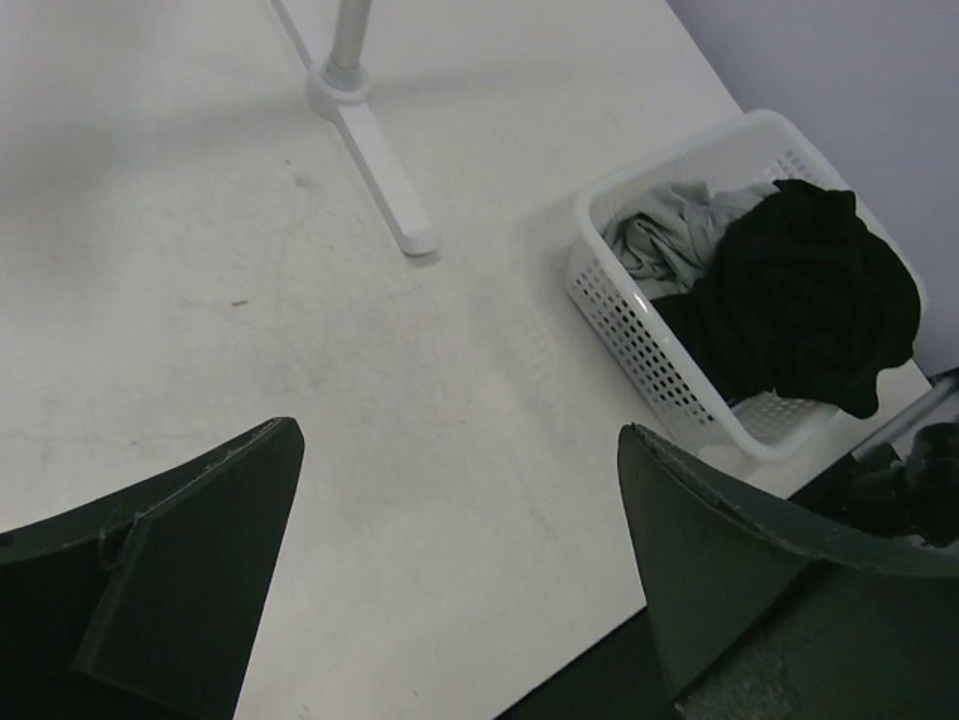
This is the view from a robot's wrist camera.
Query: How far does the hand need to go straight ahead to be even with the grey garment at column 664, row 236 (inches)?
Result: 13.3 inches
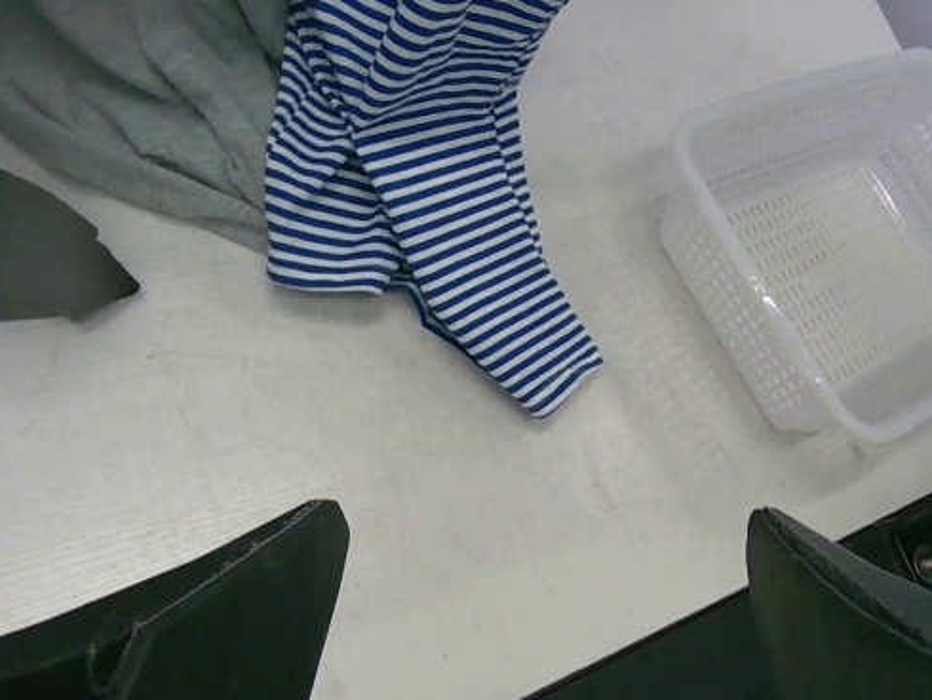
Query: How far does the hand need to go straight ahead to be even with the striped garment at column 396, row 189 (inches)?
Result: 12.3 inches
